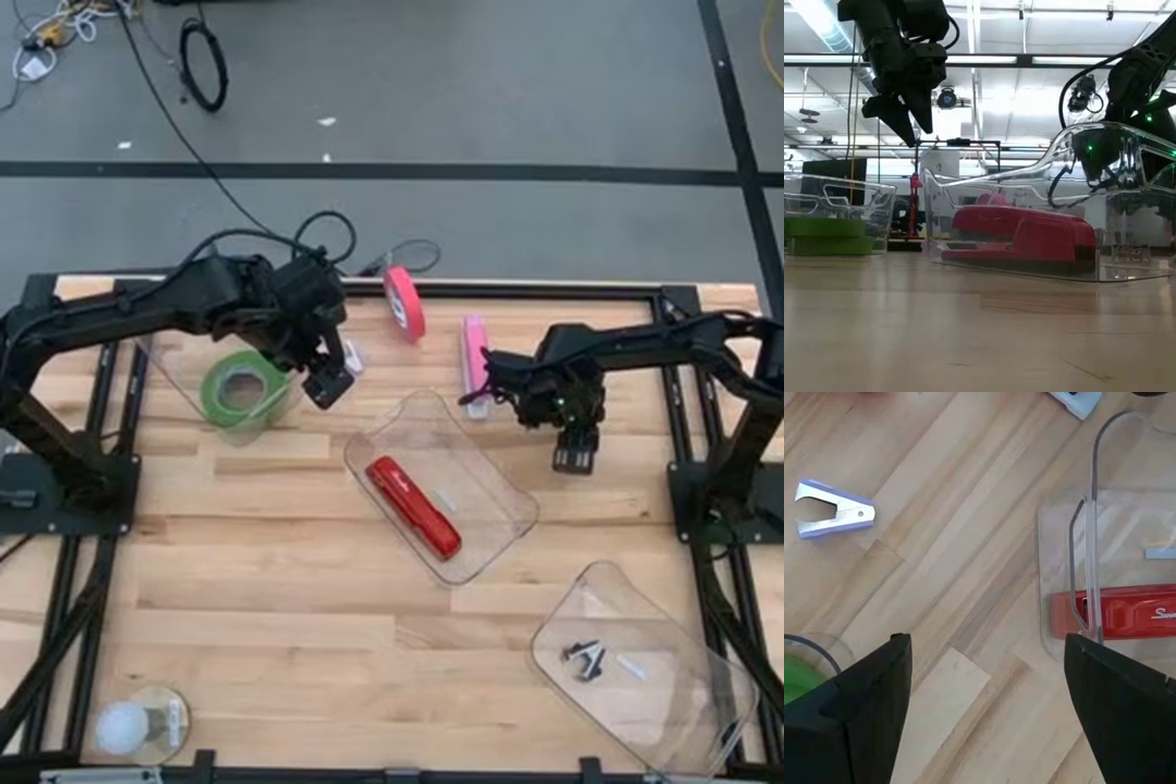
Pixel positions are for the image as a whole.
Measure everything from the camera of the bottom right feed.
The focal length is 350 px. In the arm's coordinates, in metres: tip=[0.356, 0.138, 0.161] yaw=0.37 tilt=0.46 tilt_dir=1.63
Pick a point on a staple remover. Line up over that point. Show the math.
Staple remover: pixel (853, 512)
Where the gripper would land: (940, 635)
Error right in the picture ≈ -0.065 m
Error up in the picture ≈ 0.090 m
Picture right, in the arm's axes = (cos(yaw), sin(yaw)) = (cos(0.37), sin(0.37)) = (0.932, 0.362)
Picture up, in the arm's axes = (-sin(yaw), cos(yaw)) = (-0.362, 0.932)
Move = error right × picture right + error up × picture up = -0.065 × (0.932, 0.362) + 0.090 × (-0.362, 0.932) = (-0.093, 0.060) m
Goal = tip + move = (0.356, 0.138) + (-0.093, 0.060) = (0.263, 0.198) m
Distance to move = √((-0.093)² + 0.060²) = 0.111 m
Lined up before the move (within 0.02 m)? 0.111 ≥ 0.02, so no
